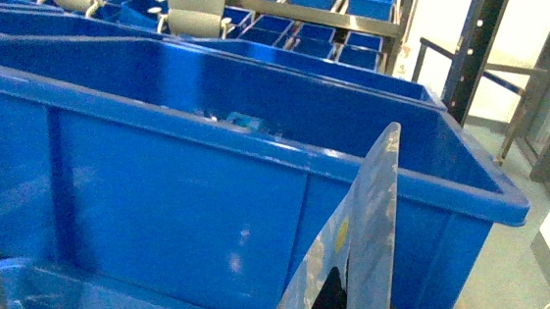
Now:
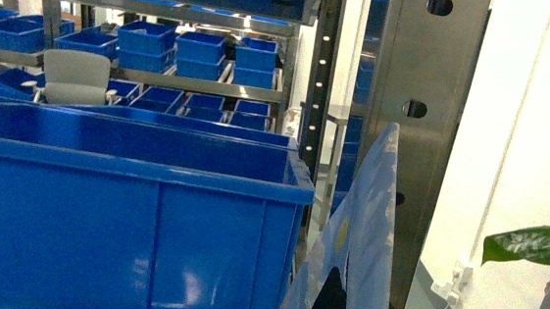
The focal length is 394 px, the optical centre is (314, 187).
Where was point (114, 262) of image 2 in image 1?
[242, 259]
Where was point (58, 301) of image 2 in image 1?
[179, 291]
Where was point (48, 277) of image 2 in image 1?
[170, 264]
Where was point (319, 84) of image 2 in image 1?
[479, 23]
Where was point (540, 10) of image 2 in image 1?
out of view
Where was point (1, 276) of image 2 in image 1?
[123, 255]
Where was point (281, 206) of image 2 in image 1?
[471, 220]
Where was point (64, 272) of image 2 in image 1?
[187, 261]
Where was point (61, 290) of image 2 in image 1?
[183, 280]
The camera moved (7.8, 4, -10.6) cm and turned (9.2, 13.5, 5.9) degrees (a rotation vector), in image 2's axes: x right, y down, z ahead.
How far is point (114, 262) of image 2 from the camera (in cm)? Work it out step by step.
In image 1: (242, 259)
Lens distortion: small
Corrected for the turn = (242, 259) rotated by (-9.2, -13.5, -5.9) degrees = (146, 349)
Disparity in y = 349 - 262 = 87 px
Pixels from centre = 349 - 187 = 162 px
Depth = (focal length * move down - pixels from centre * move ahead) / disparity = (394 * 4 - 162 * (-10.6)) / 87 = (1576 - (-1717.2)) / 87 = 3293.2 / 87 = 37.9 cm
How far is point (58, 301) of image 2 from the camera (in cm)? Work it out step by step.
In image 1: (179, 291)
Lens distortion: small
Corrected for the turn = (179, 291) rotated by (-9.2, -13.5, -5.9) degrees = (68, 402)
Disparity in y = 402 - 301 = 101 px
Pixels from centre = 402 - 187 = 215 px
Depth = (focal length * move down - pixels from centre * move ahead) / disparity = (394 * 4 - 215 * (-10.6)) / 101 = (1576 - (-2279)) / 101 = 3855 / 101 = 38.2 cm
